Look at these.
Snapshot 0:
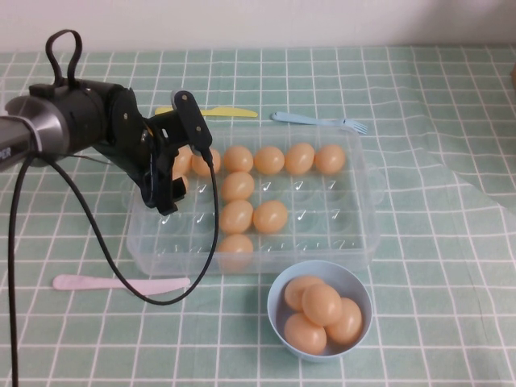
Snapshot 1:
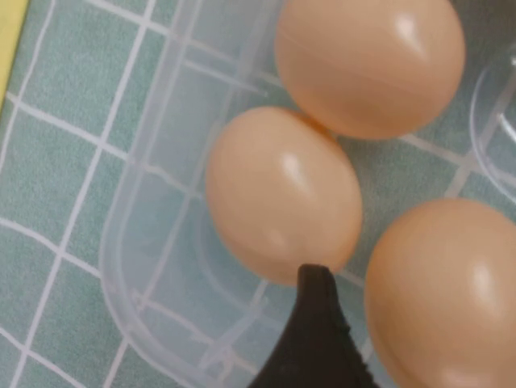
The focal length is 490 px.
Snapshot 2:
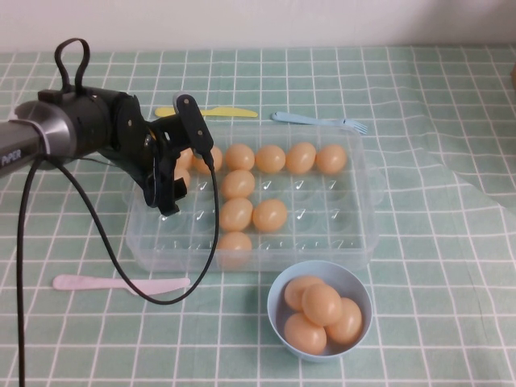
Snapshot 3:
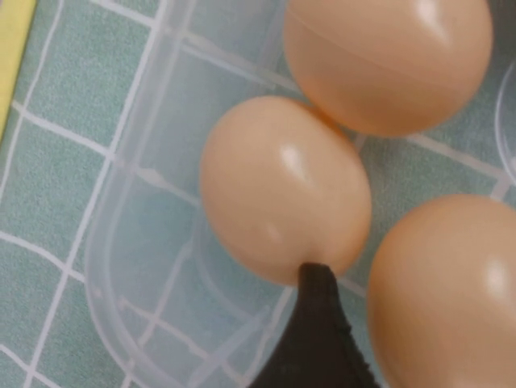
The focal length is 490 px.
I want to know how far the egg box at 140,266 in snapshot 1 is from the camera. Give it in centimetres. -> 19.2
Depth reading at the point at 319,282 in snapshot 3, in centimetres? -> 10.5
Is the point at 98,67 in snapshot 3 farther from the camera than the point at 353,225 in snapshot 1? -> Yes
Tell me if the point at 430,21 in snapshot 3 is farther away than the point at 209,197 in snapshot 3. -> No
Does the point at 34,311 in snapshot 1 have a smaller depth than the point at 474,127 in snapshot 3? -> No
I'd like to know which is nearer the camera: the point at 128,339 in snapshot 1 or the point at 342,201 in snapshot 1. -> point at 342,201 in snapshot 1
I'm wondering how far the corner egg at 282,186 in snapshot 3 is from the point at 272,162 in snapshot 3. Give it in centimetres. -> 0.7
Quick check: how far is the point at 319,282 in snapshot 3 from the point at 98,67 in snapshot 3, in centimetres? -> 12.2
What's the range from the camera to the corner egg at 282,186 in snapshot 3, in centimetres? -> 12.0
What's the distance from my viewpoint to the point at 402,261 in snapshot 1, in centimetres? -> 12.0
